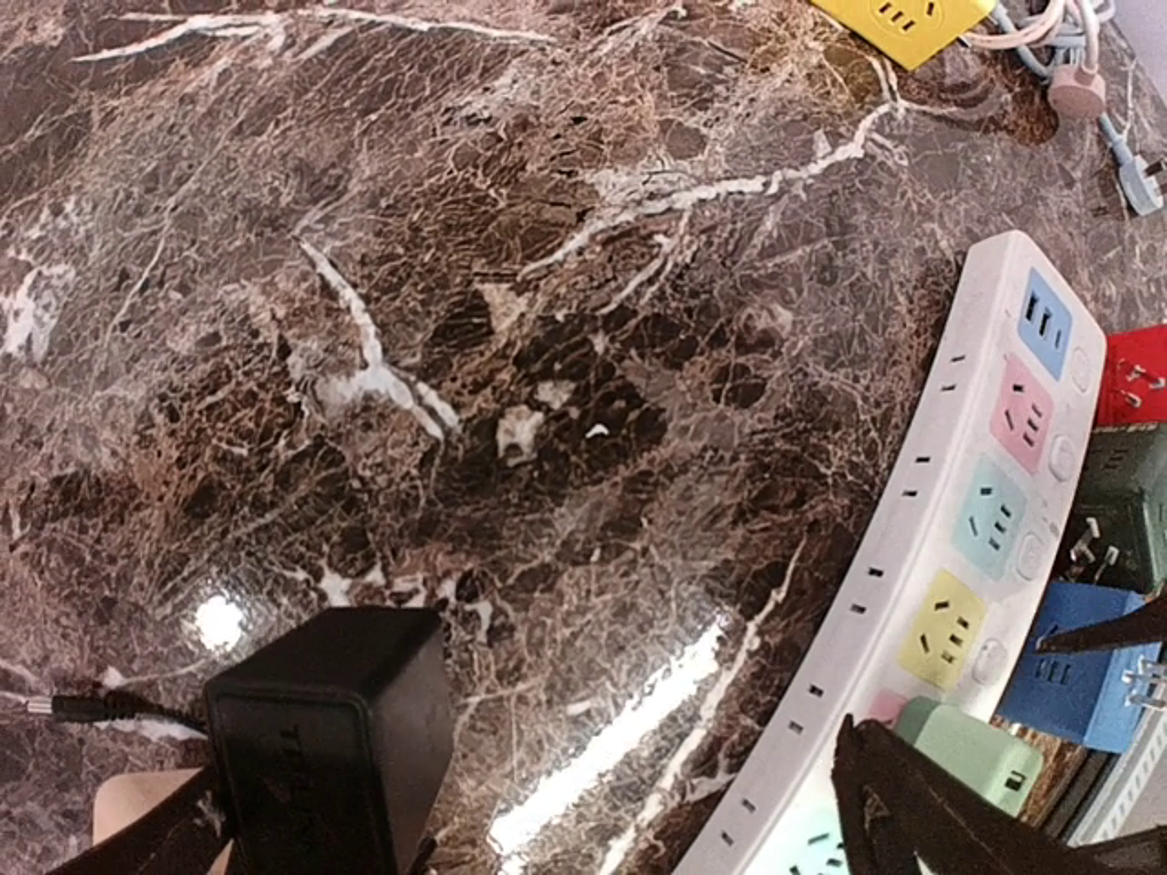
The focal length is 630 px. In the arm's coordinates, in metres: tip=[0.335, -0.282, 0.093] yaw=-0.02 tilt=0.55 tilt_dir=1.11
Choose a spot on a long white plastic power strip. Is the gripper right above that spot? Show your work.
Long white plastic power strip: at (1018, 319)
Going straight down, the gripper lands at: (509, 653)
Error right in the picture ≈ 0.179 m
Error up in the picture ≈ 0.102 m
Picture right, in the arm's axes = (cos(yaw), sin(yaw)) = (cos(-0.02), sin(-0.02)) = (1.000, -0.020)
Picture up, in the arm's axes = (-sin(yaw), cos(yaw)) = (0.020, 1.000)
Move = error right · picture right + error up · picture up = 0.179 · (1.000, -0.020) + 0.102 · (0.020, 1.000) = (0.181, 0.098) m
New position = tip + move = (0.335, -0.282) + (0.181, 0.098) = (0.516, -0.184) m
Length of the move = √(0.181² + 0.098²) = 0.206 m
Lined up (within 0.02 m)? 0.206 ≥ 0.02, so no
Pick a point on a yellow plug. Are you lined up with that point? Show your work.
Yellow plug: at (908, 31)
Going straight down, the gripper lands at: (509, 653)
Error right in the picture ≈ 0.159 m
Error up in the picture ≈ 0.229 m
Picture right, in the arm's axes = (cos(yaw), sin(yaw)) = (cos(-0.02), sin(-0.02)) = (1.000, -0.020)
Picture up, in the arm's axes = (-sin(yaw), cos(yaw)) = (0.020, 1.000)
Move = error right · picture right + error up · picture up = 0.159 · (1.000, -0.020) + 0.229 · (0.020, 1.000) = (0.164, 0.226) m
New position = tip + move = (0.335, -0.282) + (0.164, 0.226) = (0.499, -0.056) m
Length of the move = √(0.164² + 0.226²) = 0.279 m
Lined up (within 0.02 m)? 0.279 ≥ 0.02, so no
